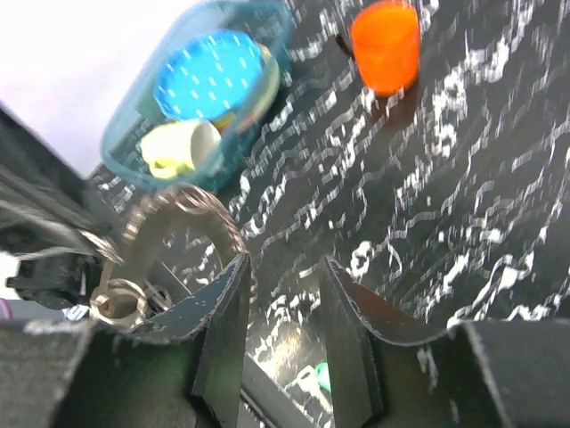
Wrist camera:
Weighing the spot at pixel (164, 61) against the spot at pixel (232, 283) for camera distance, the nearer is the spot at pixel (232, 283).
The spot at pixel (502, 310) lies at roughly 0.359 m from the camera.
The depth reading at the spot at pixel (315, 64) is 0.587 m.
